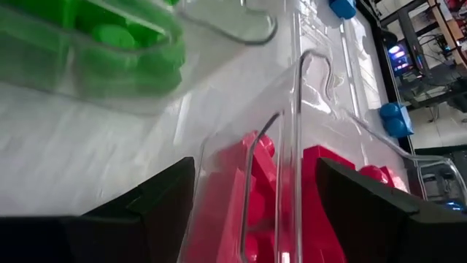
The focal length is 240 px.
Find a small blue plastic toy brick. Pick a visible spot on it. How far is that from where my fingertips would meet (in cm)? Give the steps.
Where the fingertips would meet: at (256, 172), depth ≈ 10.9 cm
Small blue plastic toy brick: at (392, 112), depth ≈ 45.3 cm
Ahead = object depth - fingertip depth = 45.3 - 10.9 = 34.4 cm
Right of the fingertips ≈ 29.9 cm
Down from the fingertips ≈ -5.8 cm
Distance = √(ahead² + right² + down²) = √(34.4² + 29.9² + (-5.8)²) = 45.9 cm
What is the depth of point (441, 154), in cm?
259.5
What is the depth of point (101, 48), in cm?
12.8
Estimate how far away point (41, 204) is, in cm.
12.4
